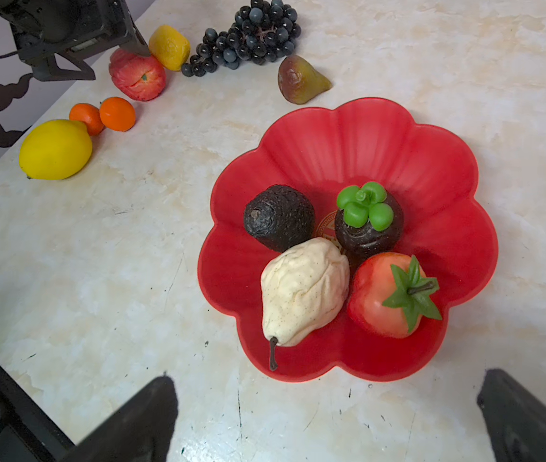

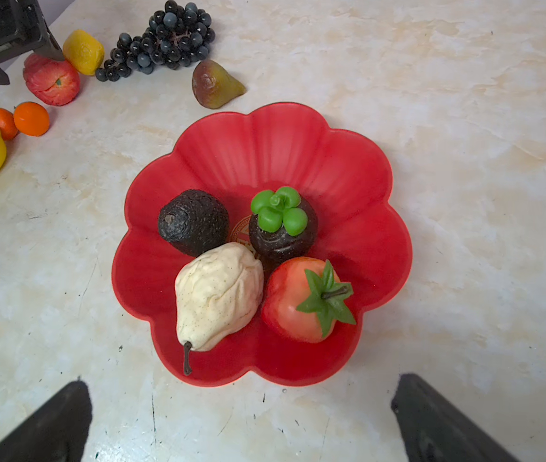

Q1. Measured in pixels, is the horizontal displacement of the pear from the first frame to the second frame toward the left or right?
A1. Left.

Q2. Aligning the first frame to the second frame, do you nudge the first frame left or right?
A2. Left.

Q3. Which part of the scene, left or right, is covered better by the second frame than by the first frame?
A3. Right.

